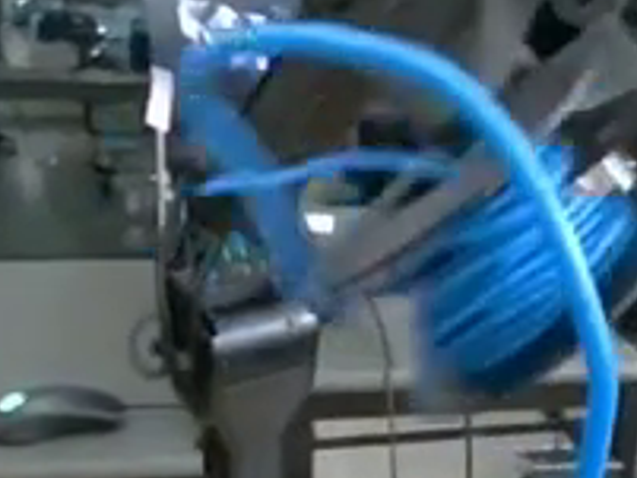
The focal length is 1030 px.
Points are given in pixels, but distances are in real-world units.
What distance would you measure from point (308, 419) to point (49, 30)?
125.49 inches

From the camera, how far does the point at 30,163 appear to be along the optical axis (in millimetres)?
3634

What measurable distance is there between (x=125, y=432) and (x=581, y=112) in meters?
0.828

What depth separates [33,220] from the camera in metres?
3.509

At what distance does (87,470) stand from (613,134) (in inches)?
30.36

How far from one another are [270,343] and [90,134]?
3.260m

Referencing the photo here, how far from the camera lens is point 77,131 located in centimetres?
372.7

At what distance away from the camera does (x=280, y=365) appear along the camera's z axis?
0.587 metres

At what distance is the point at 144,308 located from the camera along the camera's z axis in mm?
1340

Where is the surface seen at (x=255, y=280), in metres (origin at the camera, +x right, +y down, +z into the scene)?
(-0.033, 0.024, 0.578)

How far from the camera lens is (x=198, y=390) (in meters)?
0.584

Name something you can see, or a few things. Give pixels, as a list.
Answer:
- small dark spool [492,235]
- curve [524,140]

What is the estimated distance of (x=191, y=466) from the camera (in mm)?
948

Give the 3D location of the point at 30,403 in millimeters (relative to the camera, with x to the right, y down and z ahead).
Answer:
(-270, 160, 1014)

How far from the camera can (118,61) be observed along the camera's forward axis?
3639mm
